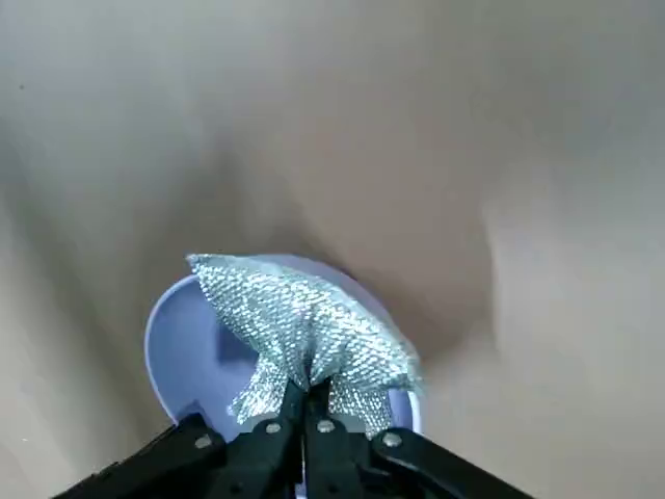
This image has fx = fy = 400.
> What's the z-distance of the silver sponge cloth at pixel (312, 323) from the camera in centimetres? Round it. Return JSON.
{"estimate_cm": 13}
> Taking 9 cm as the threshold, is the spot at (409, 210) beyond it from the camera? Return JSON.
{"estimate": true}
> How far back from the lens is the spot at (122, 315) in centimetres? Round it. Return JSON.
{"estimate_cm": 29}
